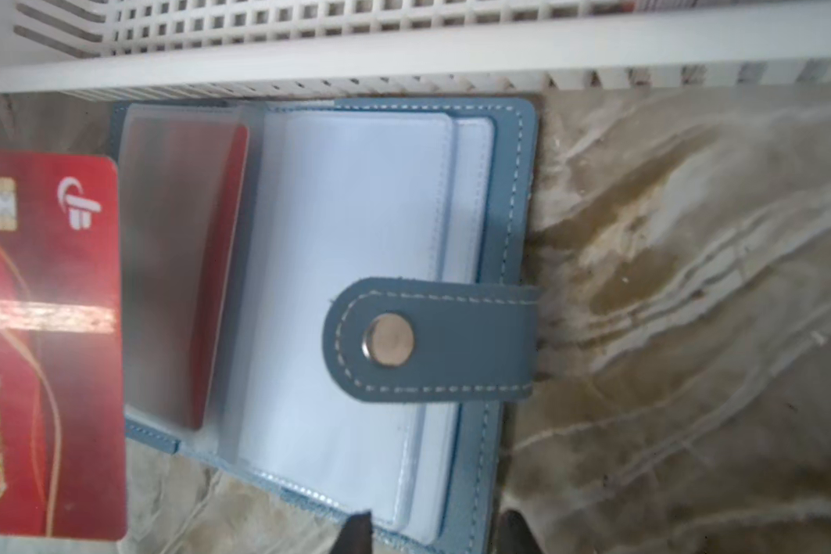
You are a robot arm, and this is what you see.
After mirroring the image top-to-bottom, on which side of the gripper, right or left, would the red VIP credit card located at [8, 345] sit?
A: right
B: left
B
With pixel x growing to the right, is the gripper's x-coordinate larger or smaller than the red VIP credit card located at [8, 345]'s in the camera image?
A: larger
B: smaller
A
